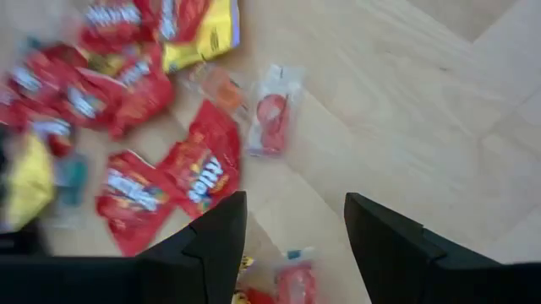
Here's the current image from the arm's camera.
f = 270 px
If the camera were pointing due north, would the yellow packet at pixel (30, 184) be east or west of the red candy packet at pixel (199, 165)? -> West
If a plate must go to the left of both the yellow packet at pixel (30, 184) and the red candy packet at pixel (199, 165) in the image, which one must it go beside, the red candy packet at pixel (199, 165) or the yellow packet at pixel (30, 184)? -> The yellow packet
